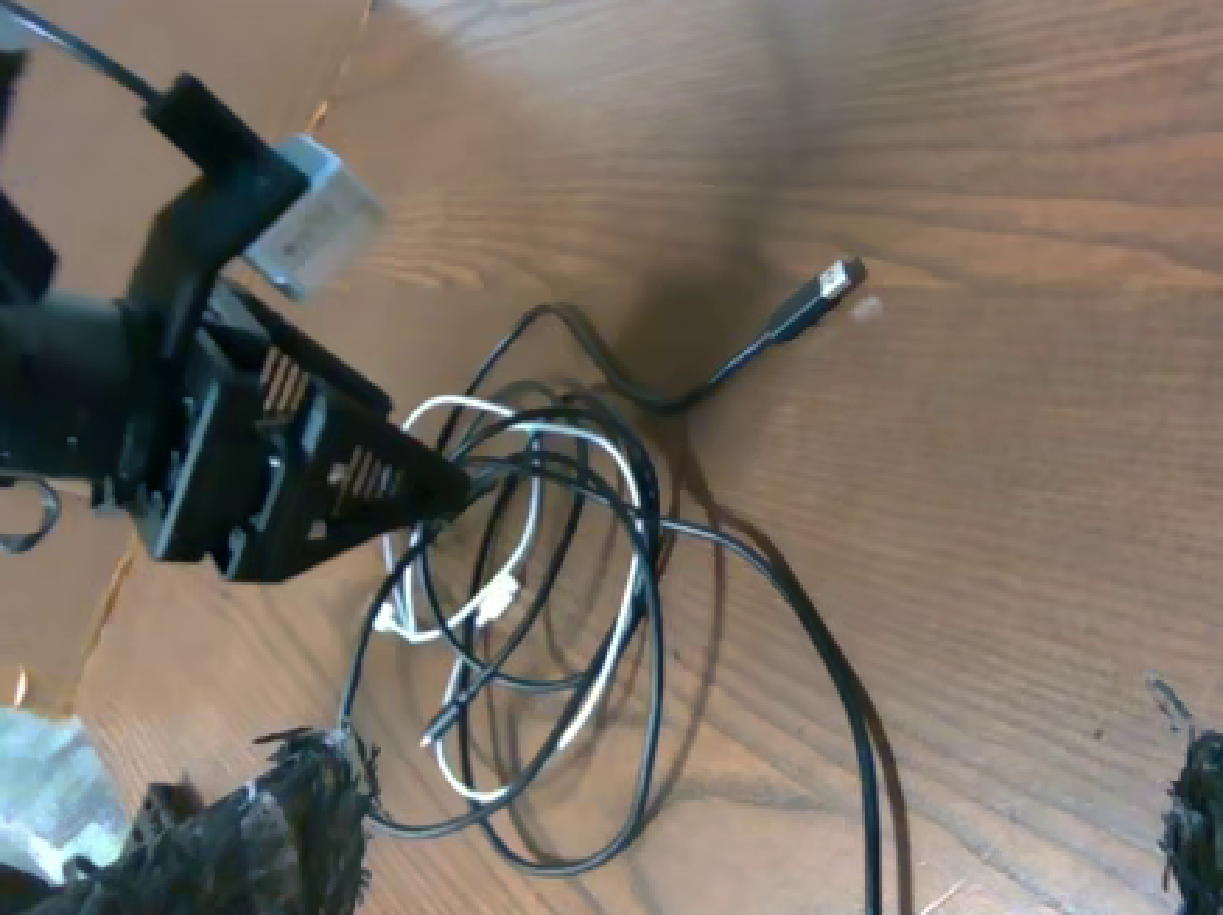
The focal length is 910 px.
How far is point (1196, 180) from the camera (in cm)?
26.9
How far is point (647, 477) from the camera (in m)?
0.390
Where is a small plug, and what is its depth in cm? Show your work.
Position in the image: (824, 292)
Endpoints: (768, 343), (859, 260)
Size in pixels = √((859 - 768)² + (343 - 260)²) = 123 px
True size ≈ 4.8 cm
Distance = focal length × true size / size in pixels = 910 × 4.8 / 123 = 35.5 cm
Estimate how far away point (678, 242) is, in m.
0.440
